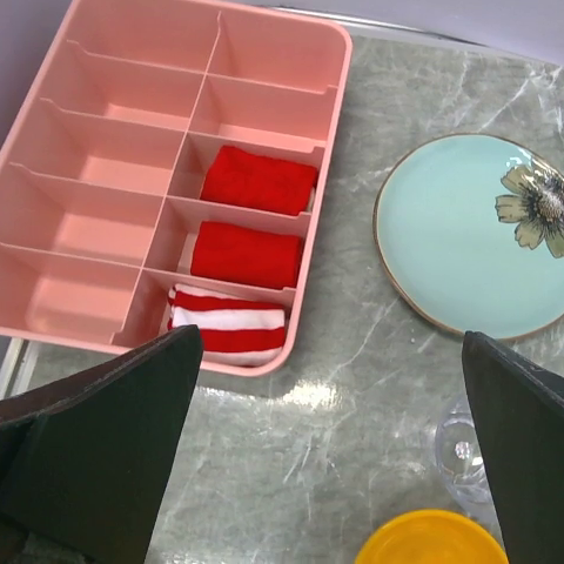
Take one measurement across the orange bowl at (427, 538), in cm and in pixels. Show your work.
True size ≈ 8.0 cm
Opposite edges: (370, 536), (492, 536)
Size in pixels = 492 - 370 = 122 px
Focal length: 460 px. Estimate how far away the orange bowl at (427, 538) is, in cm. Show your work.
Depth = focal length * true size / size in pixels = 460 * 8.0 / 122 = 30.2 cm
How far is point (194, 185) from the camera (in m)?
0.378
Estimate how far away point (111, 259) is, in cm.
39.5
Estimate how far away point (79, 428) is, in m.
0.084
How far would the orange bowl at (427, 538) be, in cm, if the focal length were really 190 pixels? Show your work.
Depth = focal length * true size / size in pixels = 190 * 8.0 / 122 = 12.5 cm
